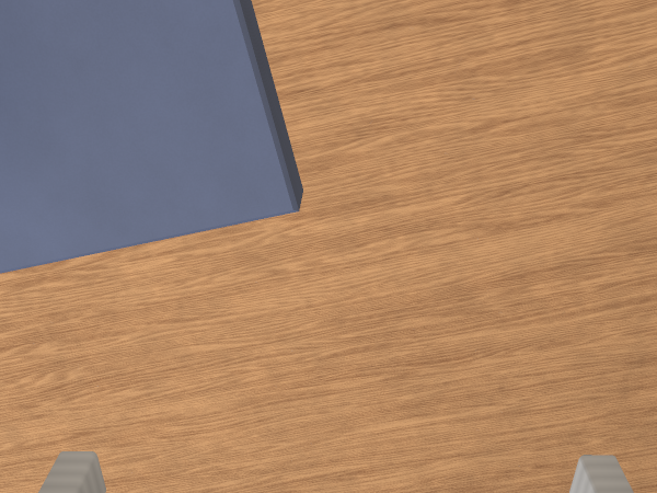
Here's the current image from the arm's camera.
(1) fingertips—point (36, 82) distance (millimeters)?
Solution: 196
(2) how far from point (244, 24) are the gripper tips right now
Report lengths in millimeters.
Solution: 169
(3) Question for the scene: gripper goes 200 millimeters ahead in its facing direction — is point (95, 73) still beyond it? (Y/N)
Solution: N.
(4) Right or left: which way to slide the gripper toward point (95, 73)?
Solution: left
